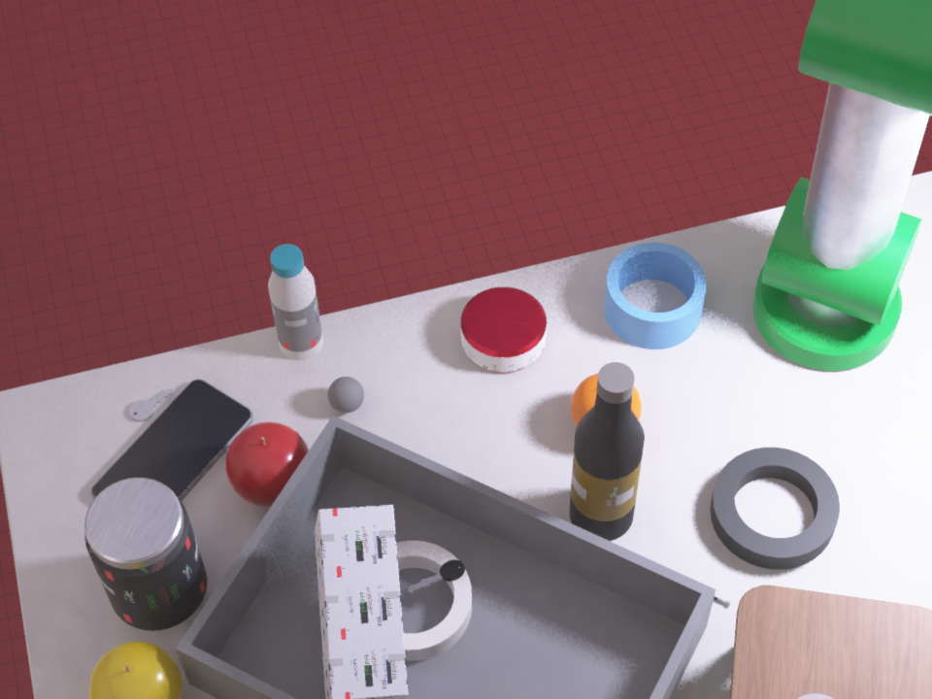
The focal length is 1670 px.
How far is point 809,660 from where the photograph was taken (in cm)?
136.9

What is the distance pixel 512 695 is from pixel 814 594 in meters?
0.274

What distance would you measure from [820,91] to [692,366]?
1399mm

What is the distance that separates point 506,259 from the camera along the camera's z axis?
270.4 cm

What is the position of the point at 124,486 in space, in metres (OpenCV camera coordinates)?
(-0.291, 0.117, 1.421)

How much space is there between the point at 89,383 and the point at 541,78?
1474mm

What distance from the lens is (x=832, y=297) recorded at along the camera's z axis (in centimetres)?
156.0

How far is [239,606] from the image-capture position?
147.3 centimetres

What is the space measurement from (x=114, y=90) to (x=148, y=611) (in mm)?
1661

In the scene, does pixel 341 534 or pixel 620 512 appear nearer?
pixel 341 534

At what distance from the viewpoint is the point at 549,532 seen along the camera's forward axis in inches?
58.00

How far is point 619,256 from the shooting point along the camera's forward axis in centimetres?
165.8

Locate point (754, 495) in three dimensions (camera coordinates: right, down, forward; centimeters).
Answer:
(27.0, 13.7, 155.8)

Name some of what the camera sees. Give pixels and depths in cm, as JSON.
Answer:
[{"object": "bottle", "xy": [607, 457], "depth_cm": 141.4}]

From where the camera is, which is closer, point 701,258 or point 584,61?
point 701,258

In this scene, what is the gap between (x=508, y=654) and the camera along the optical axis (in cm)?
146.9

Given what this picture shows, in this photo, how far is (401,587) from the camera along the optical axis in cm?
150.7

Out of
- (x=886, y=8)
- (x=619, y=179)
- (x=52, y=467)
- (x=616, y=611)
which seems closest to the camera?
(x=886, y=8)
